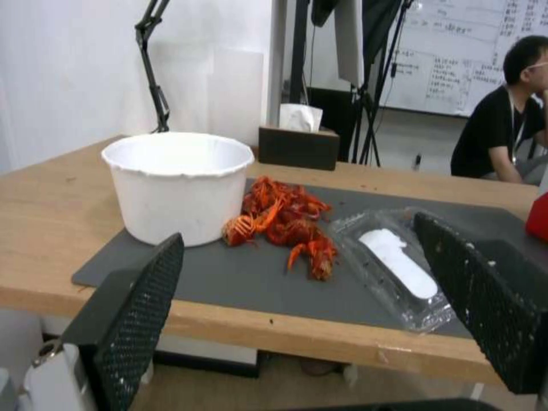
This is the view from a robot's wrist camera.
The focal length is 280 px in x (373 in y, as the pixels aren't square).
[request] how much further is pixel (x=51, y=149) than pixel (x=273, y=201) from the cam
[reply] roughly 42 cm
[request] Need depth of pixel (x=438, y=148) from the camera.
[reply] roughly 278 cm
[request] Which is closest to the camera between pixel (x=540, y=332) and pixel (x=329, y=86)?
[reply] pixel (x=540, y=332)
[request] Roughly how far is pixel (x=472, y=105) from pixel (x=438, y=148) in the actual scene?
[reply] roughly 43 cm
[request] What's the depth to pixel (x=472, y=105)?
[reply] roughly 244 cm
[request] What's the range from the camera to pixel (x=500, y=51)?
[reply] roughly 231 cm
